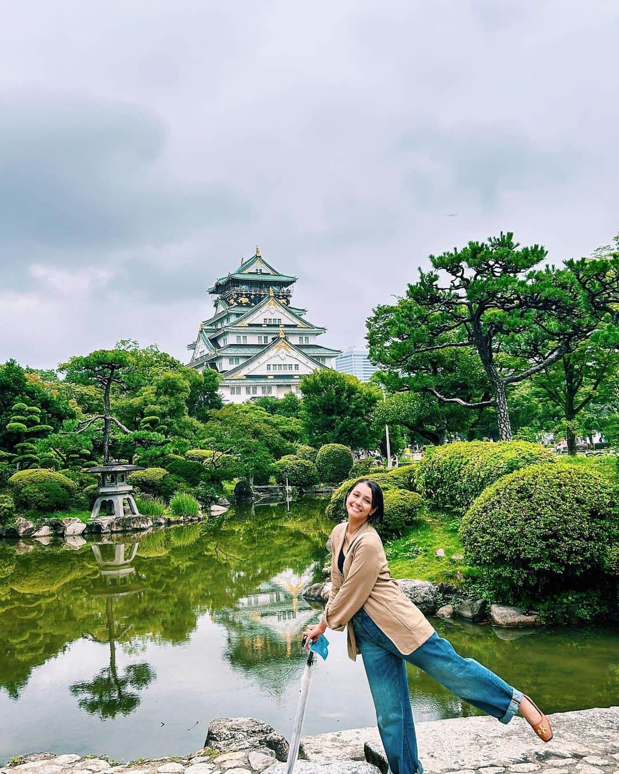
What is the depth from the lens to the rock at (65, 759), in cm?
347.3
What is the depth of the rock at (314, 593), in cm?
797.3
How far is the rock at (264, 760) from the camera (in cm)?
315.9
